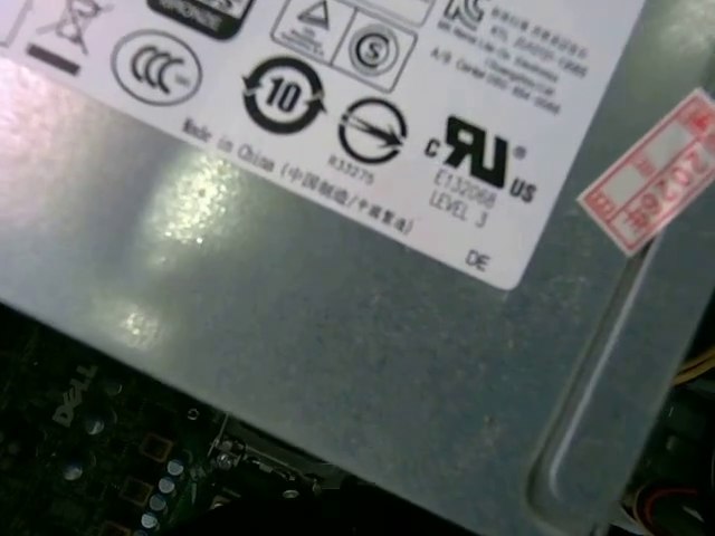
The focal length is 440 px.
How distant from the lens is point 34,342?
0.177 metres

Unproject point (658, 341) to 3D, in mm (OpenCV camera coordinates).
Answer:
(26, 6, 38)

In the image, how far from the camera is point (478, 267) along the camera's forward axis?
0.125 feet

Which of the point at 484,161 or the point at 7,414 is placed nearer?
the point at 484,161

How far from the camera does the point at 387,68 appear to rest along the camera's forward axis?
38 millimetres

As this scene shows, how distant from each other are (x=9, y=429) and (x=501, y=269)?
0.700ft

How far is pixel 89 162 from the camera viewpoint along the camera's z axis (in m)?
0.038

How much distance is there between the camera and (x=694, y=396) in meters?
0.186

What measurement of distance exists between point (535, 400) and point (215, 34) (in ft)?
0.139

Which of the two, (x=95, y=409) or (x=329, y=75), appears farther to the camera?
(x=95, y=409)

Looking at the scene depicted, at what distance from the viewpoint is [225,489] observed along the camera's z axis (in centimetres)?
17.4

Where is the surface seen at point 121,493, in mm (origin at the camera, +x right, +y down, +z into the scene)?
(-91, 85, 168)

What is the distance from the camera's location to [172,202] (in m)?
0.038

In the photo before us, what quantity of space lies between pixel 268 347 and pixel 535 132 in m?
0.030

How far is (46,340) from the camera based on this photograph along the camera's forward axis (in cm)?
17.7

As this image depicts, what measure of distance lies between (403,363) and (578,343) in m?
0.015

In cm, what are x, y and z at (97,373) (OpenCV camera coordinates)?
(-10.5, 4.1, 17.7)

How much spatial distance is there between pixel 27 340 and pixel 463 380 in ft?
0.657

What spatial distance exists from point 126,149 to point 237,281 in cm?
1.5

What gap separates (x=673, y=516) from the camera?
0.153 m

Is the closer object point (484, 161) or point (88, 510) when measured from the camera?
point (484, 161)
